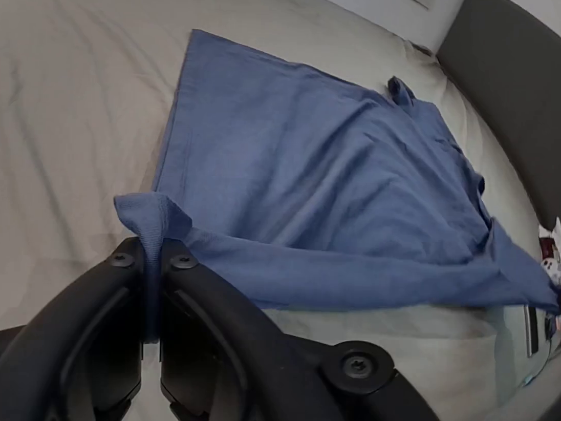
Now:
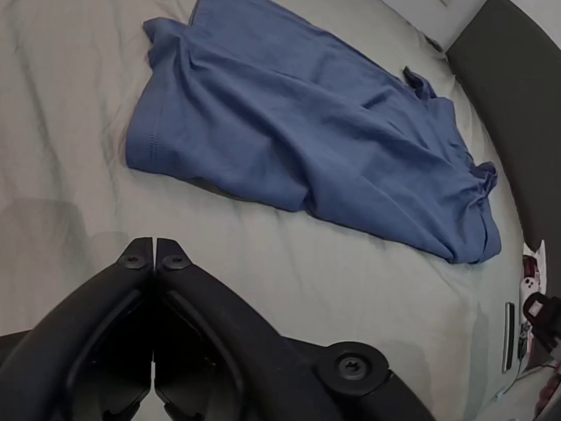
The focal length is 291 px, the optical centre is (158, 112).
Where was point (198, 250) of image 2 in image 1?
hidden
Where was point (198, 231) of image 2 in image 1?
hidden
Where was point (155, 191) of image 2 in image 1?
hidden
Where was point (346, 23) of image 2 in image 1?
[325, 54]
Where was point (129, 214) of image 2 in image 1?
hidden
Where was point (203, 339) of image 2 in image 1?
on the gripper
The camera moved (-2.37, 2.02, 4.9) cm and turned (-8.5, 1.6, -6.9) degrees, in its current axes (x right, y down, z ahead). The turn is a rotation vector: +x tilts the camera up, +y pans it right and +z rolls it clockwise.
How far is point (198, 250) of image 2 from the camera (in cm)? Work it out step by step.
Same point in image 1: hidden, so can't triangulate
Estimated depth ≈ 16.3 cm
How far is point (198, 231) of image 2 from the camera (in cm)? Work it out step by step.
Same point in image 1: hidden, so can't triangulate
Estimated depth ≈ 17.0 cm
